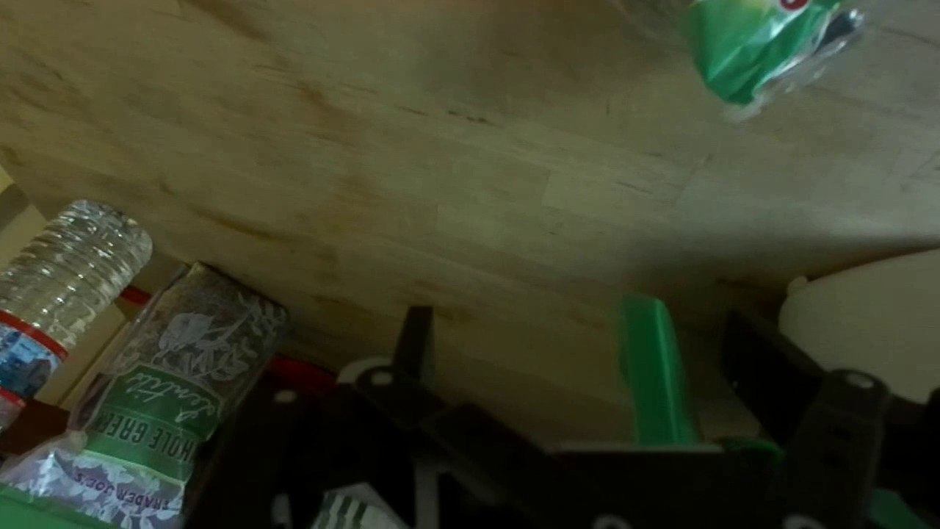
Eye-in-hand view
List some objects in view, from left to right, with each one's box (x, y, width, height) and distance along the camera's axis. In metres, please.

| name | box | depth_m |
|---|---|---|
| clear plastic water bottle | [0, 201, 152, 230] | 0.359 |
| green plastic package | [0, 263, 288, 266] | 0.338 |
| green plastic package | [615, 0, 252, 110] | 0.149 |
| green plastic object | [678, 0, 172, 105] | 0.148 |

